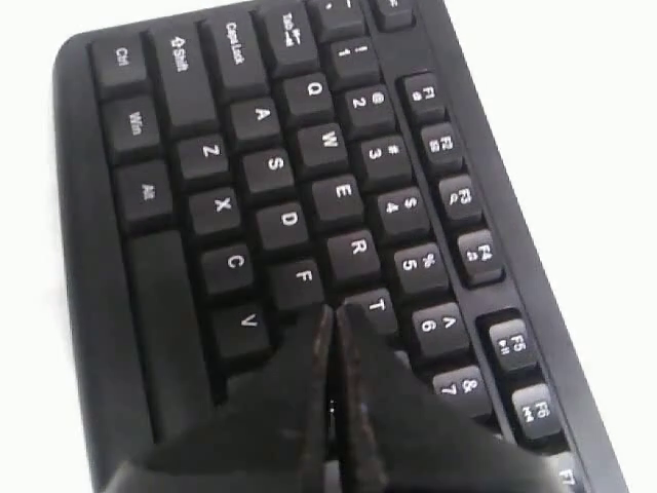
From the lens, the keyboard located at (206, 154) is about 16 cm away.
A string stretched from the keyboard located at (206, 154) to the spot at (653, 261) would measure 16 cm.
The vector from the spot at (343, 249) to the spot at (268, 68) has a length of 7 cm.
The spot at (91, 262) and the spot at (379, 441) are 12 cm apart.
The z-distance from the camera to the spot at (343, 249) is 15 cm.
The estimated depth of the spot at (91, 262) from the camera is 15 cm.
